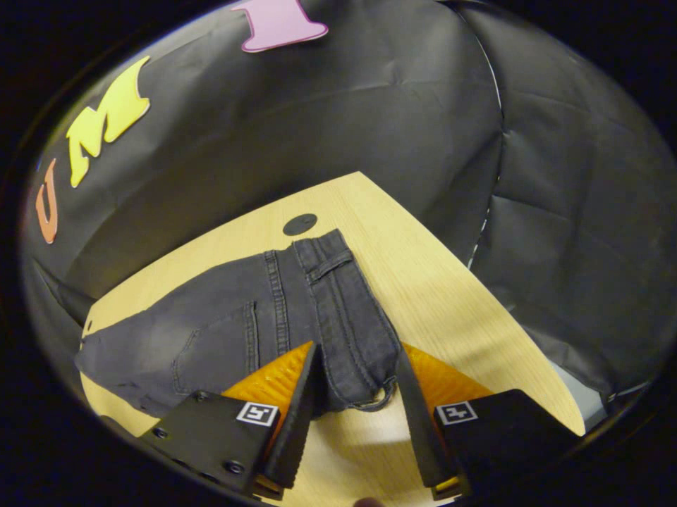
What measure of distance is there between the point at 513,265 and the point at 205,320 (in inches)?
31.43

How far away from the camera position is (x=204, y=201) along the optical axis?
0.419 meters

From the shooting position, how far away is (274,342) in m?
0.152

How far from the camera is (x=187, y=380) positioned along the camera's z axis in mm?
136

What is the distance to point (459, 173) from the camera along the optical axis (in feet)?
1.486

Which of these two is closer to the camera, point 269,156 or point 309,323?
point 309,323

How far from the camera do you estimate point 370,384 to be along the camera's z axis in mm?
107

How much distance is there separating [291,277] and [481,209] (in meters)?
0.603

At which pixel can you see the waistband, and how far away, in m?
(355, 352), 0.126 m

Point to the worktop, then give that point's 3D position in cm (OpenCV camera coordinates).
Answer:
(425, 260), at (7.5, 0.7, 18.5)

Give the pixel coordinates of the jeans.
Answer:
(269, 317)

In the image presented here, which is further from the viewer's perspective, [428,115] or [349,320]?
[428,115]

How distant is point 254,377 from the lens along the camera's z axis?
0.093 m

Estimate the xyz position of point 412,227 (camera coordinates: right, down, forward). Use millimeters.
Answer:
(78, -31, 229)

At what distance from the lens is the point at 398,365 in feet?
0.368

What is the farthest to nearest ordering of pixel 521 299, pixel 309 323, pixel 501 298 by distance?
pixel 501 298, pixel 521 299, pixel 309 323

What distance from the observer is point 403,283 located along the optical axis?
173mm

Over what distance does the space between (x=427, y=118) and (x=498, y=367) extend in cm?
50.5

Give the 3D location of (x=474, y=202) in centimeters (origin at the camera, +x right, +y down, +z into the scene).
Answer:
(37.1, -16.5, 53.2)

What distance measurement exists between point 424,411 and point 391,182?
492 mm
